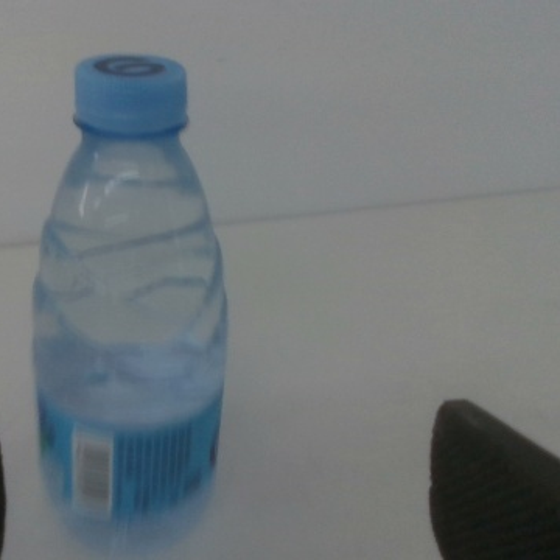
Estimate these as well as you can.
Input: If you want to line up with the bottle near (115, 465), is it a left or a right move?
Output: left
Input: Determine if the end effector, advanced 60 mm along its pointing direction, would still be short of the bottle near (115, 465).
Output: yes
